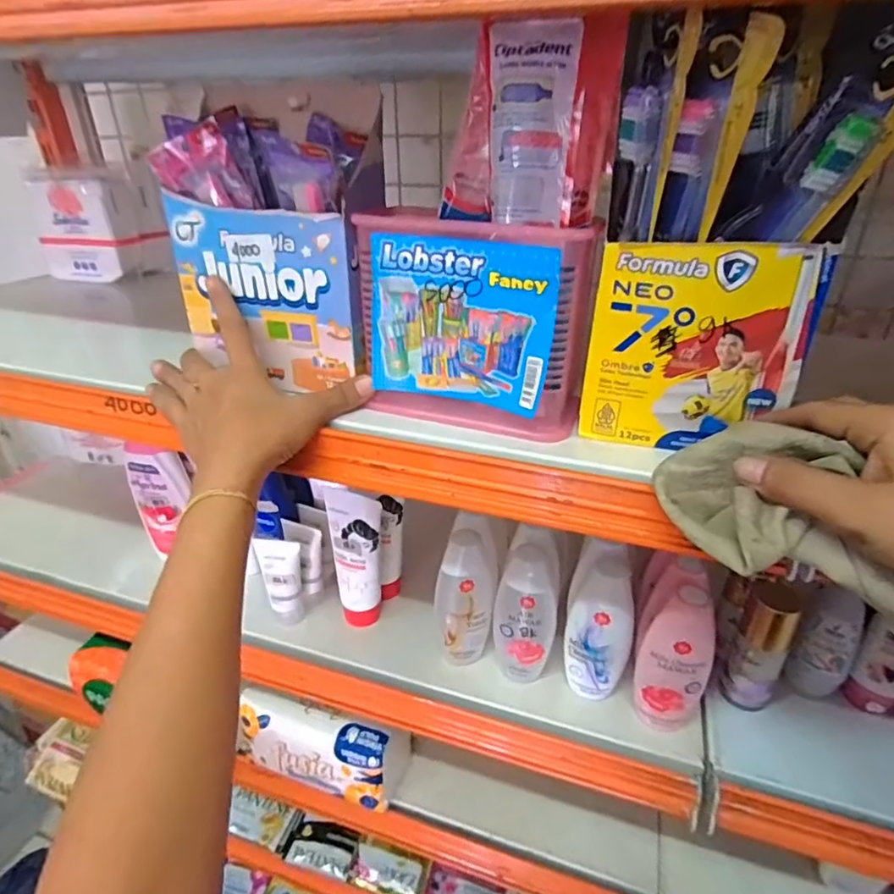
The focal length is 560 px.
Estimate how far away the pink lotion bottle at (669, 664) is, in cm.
42.7
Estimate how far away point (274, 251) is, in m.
0.367
